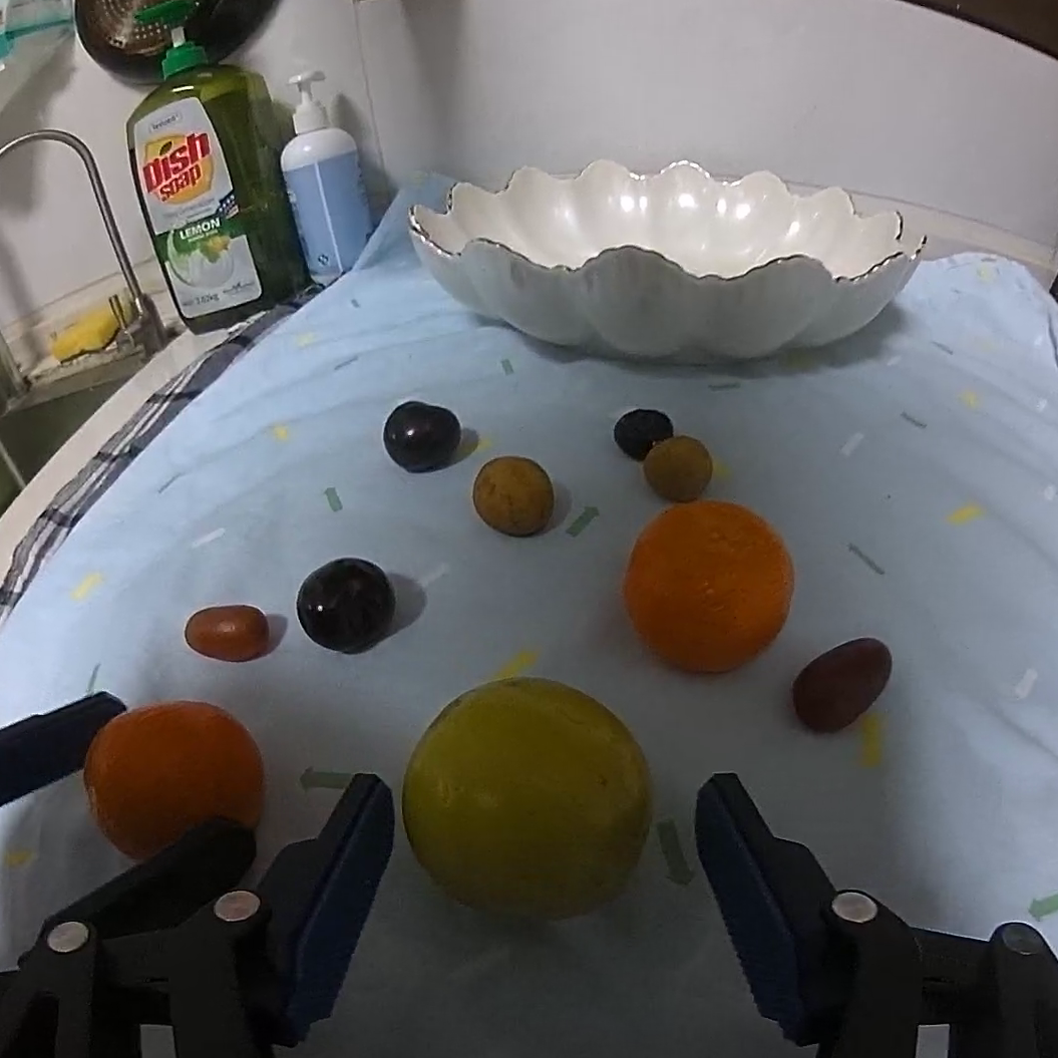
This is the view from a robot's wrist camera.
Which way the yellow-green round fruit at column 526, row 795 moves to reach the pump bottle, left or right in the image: left.
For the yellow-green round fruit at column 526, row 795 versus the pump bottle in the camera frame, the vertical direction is down.
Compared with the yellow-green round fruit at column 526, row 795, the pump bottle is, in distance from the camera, farther.
